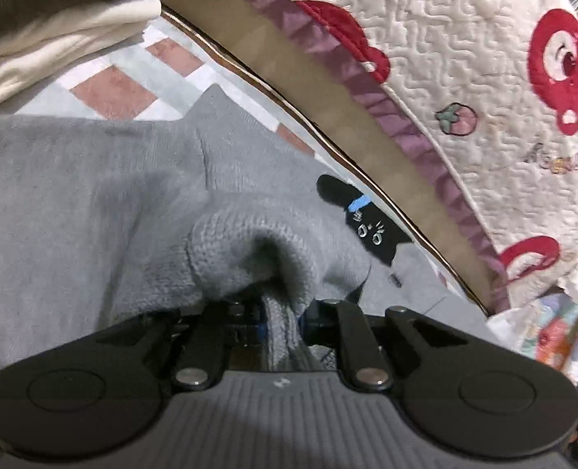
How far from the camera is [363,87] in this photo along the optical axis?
1.462ft

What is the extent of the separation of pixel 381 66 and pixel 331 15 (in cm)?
11.1

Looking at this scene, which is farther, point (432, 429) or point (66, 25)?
point (66, 25)

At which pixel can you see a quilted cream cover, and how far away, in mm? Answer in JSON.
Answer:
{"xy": [482, 84], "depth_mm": 389}

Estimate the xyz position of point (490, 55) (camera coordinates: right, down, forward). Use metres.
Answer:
(0.325, -0.277, 0.349)

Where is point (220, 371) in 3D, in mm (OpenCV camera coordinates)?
(-16, 33, 67)

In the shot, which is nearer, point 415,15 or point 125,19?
point 125,19

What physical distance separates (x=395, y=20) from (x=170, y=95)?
0.34 metres

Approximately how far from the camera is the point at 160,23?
317mm

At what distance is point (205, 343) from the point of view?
0.256ft

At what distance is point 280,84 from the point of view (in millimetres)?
462

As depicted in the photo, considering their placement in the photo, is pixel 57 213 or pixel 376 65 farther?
pixel 376 65

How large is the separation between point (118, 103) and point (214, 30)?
287mm

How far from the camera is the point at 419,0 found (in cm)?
32.1

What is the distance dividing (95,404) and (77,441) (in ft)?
0.04

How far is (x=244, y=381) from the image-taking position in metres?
0.06

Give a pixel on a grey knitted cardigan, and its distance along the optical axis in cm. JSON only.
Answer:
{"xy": [70, 191], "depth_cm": 16.2}

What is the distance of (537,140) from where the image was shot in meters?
0.42

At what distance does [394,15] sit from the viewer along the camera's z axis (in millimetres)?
346
